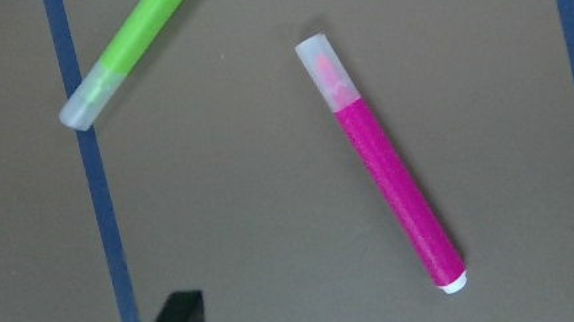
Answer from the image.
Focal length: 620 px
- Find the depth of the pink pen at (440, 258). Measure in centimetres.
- around 28.0 cm
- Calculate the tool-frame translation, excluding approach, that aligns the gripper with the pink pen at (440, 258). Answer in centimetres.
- right by 3.1 cm and down by 3.6 cm
